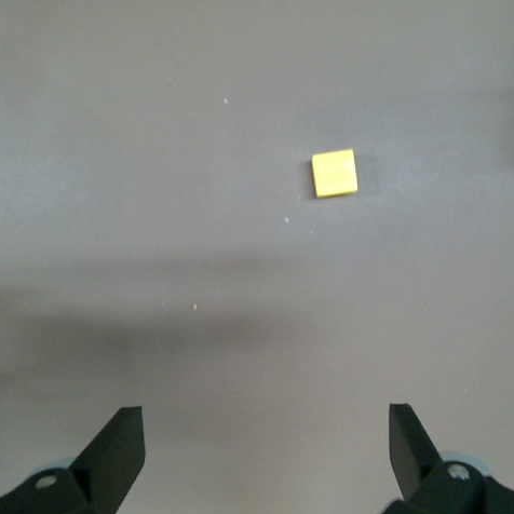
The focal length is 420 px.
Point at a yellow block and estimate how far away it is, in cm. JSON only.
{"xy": [333, 166], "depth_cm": 50.4}
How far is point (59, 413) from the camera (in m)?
0.598
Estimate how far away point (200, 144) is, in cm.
54.6
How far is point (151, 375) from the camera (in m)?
0.587
